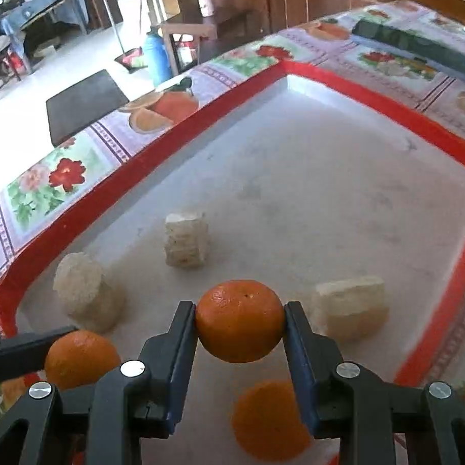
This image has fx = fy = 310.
Looking at the orange round fruit seen at (239, 316), how wide is it? Report lengths in centimeters. Tell me briefly.
For the orange round fruit seen at (239, 316), the width is 3.2 centimetres.
